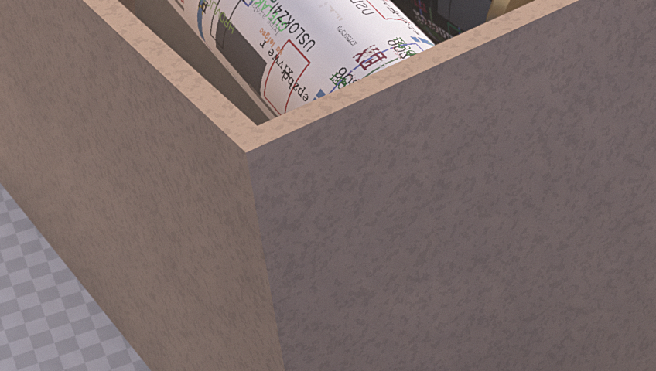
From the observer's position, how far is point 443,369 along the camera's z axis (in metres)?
0.460

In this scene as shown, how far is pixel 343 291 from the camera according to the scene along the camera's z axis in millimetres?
420

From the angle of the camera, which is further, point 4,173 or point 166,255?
point 4,173

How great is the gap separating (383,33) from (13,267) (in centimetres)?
23.1

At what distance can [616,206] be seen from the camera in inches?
18.40

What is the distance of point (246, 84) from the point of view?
0.483 meters

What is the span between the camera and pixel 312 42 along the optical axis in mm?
458

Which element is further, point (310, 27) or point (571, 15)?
point (310, 27)

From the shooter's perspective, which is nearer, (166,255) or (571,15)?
(571,15)

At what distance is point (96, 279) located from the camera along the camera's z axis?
1.904 feet

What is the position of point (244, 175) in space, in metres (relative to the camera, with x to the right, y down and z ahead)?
(-0.021, -0.003, 0.384)

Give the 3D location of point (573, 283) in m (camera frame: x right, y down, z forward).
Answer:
(0.076, 0.030, 0.475)

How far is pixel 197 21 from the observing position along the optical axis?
0.498 meters

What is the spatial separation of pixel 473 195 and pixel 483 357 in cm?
6.3

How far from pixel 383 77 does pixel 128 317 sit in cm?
20.1

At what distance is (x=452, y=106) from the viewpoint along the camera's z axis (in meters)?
0.408

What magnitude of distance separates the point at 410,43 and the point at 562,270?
0.084m

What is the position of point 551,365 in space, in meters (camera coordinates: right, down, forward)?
(0.071, 0.057, 0.489)

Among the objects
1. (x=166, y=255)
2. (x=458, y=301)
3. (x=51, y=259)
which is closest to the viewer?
(x=458, y=301)

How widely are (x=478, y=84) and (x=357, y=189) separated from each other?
43 millimetres

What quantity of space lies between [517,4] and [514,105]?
8.43 inches

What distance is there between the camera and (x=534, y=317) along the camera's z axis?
0.472m

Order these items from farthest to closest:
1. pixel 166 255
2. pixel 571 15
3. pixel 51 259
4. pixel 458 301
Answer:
pixel 51 259, pixel 166 255, pixel 458 301, pixel 571 15
